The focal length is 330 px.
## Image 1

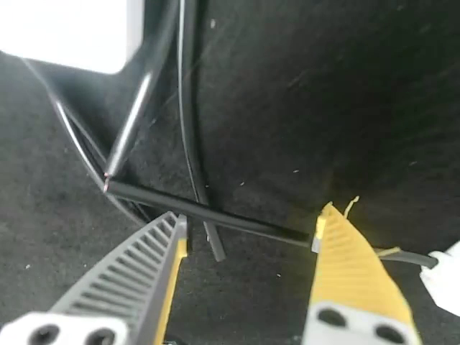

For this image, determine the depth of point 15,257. 15.9 cm
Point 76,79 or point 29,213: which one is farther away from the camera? Point 29,213
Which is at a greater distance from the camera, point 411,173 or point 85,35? Point 411,173
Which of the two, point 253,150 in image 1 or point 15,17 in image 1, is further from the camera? Point 253,150 in image 1
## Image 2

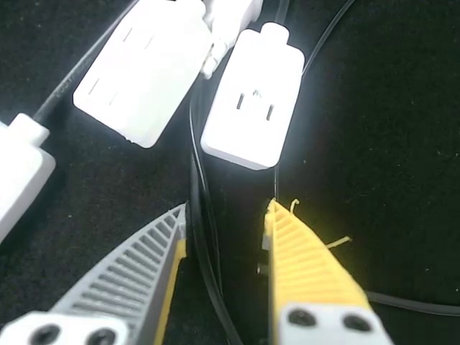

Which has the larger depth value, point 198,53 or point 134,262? Point 198,53
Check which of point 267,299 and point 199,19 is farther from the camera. Point 267,299
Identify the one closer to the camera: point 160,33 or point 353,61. Point 160,33
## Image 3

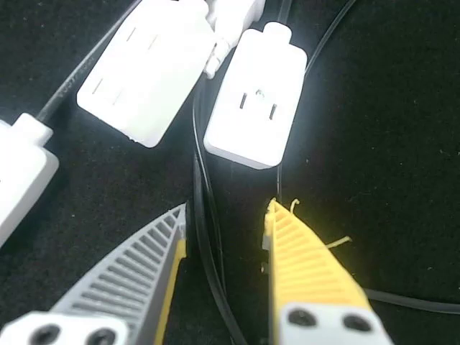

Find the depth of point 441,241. 15.8 cm
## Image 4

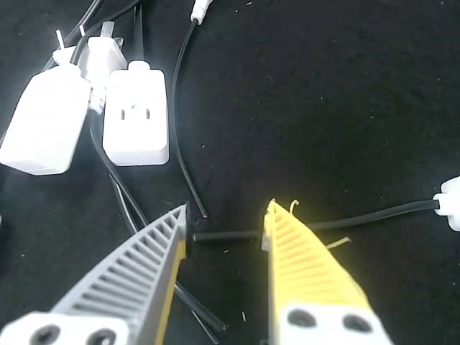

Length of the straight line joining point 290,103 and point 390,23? 10.9 cm
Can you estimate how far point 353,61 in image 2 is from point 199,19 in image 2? 7.8 cm
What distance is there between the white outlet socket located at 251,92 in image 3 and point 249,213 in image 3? 5.2 cm
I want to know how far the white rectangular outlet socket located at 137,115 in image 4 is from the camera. 16.3 cm
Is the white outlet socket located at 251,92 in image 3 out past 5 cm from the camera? Yes
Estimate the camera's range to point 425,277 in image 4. 16.7 cm
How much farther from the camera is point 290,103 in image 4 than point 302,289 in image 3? 11.7 cm
